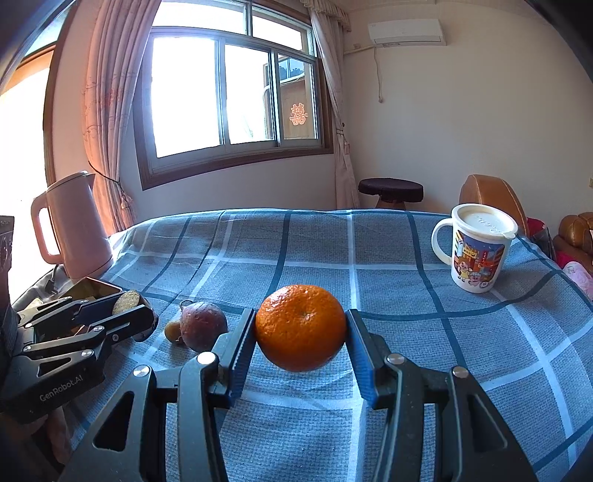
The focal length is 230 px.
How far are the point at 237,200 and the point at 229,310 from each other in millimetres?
1348

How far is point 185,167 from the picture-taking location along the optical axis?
1.14 metres

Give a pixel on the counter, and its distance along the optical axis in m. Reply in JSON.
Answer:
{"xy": [408, 260], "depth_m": 0.312}

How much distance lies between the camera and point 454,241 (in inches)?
9.71

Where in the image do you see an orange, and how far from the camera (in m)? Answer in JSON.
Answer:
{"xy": [301, 328], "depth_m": 0.097}

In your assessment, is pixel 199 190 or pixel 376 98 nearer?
pixel 199 190

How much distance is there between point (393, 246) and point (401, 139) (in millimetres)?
2175

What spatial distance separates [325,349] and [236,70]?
1857 mm

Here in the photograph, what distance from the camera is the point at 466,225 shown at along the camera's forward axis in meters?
0.21

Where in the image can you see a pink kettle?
[70,226]

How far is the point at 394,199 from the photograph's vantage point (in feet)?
5.84

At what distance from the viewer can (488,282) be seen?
22.1 centimetres

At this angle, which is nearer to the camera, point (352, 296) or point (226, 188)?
point (352, 296)

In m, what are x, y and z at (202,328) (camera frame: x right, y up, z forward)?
(-0.083, -0.063, 0.177)

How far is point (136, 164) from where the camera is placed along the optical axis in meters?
0.89

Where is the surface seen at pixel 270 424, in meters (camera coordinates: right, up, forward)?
(-0.021, -0.124, 0.133)

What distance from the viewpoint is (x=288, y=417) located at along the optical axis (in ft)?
0.45

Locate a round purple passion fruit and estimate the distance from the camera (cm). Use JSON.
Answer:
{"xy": [203, 326], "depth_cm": 17.7}

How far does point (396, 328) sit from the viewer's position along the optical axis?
0.687ft

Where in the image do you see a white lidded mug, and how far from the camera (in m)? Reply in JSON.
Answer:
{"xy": [478, 252], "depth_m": 0.209}

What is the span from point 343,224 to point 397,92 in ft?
7.53

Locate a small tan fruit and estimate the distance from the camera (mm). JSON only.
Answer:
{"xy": [172, 331], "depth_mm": 201}

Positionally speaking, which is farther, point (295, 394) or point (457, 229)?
point (457, 229)
